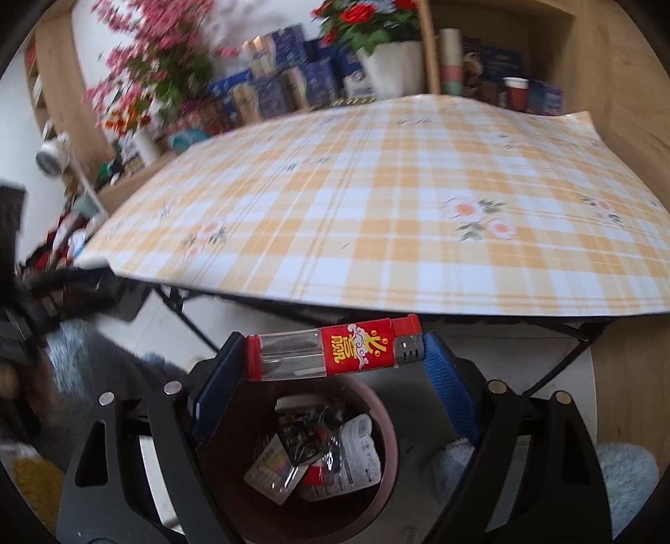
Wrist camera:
**Taking depth into account, what's the distance between point (x=524, y=155) and point (x=224, y=247)?
[A] 214 mm [B] 403 mm**
[B]

**From the camera, how far is point (x=166, y=264)?
[A] 517 mm [B] 355 mm [C] 243 mm [D] 754 mm**
[C]

**Is point (x=524, y=155) nearer the camera than point (x=362, y=62) is?
[A] No [B] Yes**
[B]

**Distance of point (x=522, y=238) relative to point (x=166, y=264)?
[A] 350 mm [B] 702 mm [C] 174 mm**
[A]

**Check: point (x=122, y=286) nearer than 500 mm to camera?
[A] Yes [B] No**
[B]

